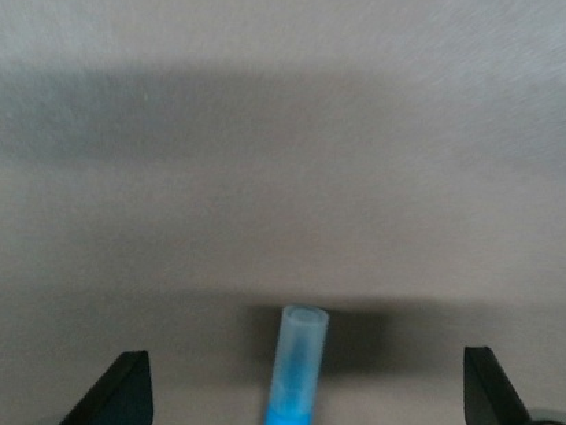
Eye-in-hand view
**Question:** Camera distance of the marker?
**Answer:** Roughly 6.8 inches.

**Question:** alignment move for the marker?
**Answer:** Left by 0.3 inches / down by 1.0 inches.

